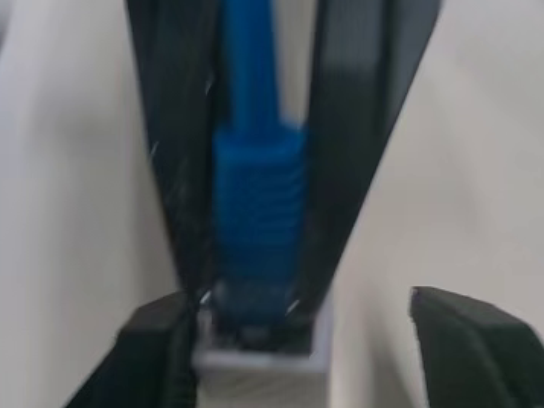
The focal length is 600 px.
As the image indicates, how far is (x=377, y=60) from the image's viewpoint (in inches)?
2.89

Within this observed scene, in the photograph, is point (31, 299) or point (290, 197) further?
point (31, 299)

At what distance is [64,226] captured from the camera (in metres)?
0.142

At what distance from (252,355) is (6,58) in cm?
14.2

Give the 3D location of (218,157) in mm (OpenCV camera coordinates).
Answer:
(-6, -5, 68)

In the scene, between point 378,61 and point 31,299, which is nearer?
point 378,61

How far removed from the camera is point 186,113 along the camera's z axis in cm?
7.5

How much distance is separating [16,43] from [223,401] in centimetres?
14.4

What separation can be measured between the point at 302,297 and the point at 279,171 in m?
0.016

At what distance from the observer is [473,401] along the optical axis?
0.244 feet

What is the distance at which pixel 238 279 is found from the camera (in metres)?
0.073

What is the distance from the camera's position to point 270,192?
0.068m

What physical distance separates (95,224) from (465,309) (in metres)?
0.089

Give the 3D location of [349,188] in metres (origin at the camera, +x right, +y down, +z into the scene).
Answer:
(0.009, -0.002, 0.071)

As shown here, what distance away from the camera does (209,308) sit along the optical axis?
0.254ft

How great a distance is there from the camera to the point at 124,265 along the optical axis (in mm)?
135

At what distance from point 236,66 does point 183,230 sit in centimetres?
2.0

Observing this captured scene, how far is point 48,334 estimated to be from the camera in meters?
0.125

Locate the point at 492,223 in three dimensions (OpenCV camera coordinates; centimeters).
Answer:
(4.8, 0.4, 13.2)

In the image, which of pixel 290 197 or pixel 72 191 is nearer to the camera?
pixel 290 197
